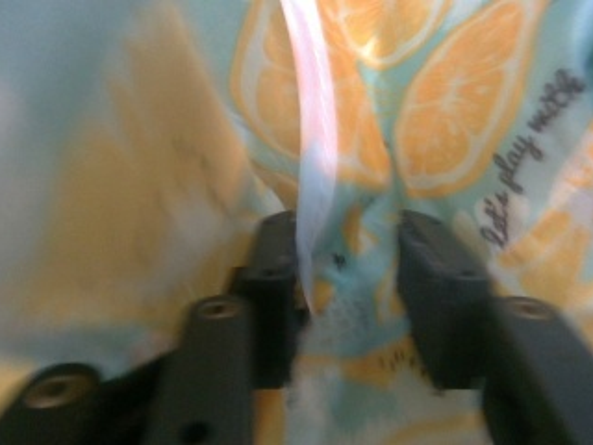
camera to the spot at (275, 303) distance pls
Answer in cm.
The spot at (275, 303) sits about 7.7 cm away.
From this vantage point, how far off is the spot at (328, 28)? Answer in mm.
About 112 mm.
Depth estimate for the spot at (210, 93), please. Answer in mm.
It's roughly 121 mm from the lens.
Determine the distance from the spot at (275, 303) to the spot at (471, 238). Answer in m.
Roughly 0.054 m in a straight line.
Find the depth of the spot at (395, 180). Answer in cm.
Roughly 11.4 cm.
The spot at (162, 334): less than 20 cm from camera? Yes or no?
yes
